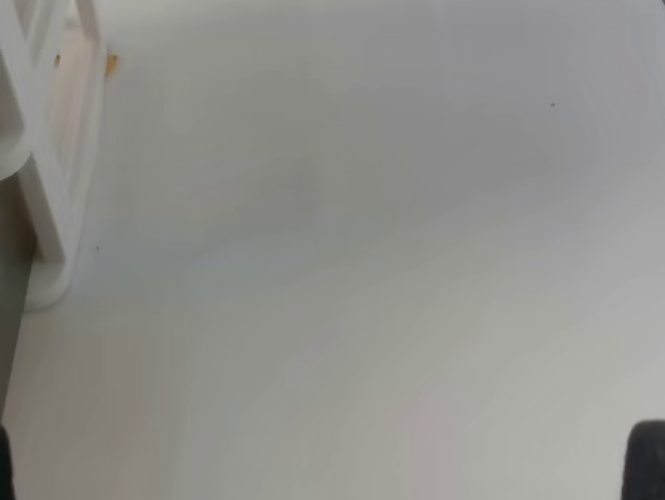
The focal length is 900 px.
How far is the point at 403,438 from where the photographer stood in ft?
1.34

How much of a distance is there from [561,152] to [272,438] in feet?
0.78

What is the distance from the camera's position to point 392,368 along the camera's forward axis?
42.9cm

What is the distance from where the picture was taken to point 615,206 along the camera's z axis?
1.631 feet

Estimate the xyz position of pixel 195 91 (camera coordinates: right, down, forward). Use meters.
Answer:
(-0.082, -0.095, 0.535)

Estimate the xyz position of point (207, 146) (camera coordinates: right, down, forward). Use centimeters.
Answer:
(-7.1, -5.9, 50.8)

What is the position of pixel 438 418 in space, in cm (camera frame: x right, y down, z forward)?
(4.7, 7.6, 41.5)

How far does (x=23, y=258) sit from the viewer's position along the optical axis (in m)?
0.42

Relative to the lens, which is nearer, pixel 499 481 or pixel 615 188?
pixel 499 481

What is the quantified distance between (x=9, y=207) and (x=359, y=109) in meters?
0.22

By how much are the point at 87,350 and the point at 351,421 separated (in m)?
0.13

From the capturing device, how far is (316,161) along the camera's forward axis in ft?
1.66

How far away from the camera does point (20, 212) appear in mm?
413

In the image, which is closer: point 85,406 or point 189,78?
point 85,406

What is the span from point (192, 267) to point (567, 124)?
235 millimetres

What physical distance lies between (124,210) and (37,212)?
0.07 metres

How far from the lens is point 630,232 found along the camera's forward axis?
486 mm

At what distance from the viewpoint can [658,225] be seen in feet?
1.61

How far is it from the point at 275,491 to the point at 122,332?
0.353 ft

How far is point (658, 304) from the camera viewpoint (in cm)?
45.9

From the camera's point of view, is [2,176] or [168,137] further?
[168,137]
